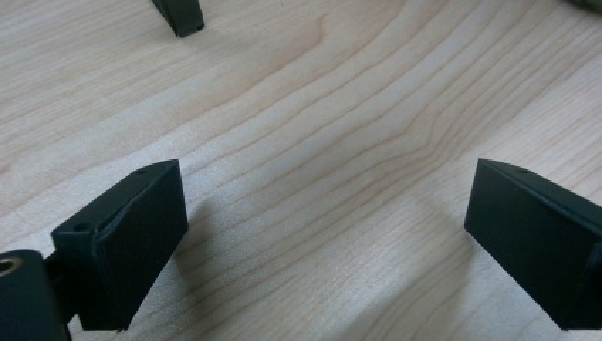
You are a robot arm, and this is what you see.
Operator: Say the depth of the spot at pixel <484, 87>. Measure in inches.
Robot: Estimated at 6.5 inches.
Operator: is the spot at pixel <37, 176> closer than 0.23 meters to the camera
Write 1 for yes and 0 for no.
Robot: 1
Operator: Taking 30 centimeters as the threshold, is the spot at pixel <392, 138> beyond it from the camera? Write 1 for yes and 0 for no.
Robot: 0
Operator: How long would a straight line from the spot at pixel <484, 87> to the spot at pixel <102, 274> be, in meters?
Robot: Estimated: 0.185 meters.
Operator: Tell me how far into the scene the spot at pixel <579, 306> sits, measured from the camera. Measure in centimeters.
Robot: Depth: 6.7 centimeters.
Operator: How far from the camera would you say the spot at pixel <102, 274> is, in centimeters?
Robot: Approximately 6.1 centimeters.
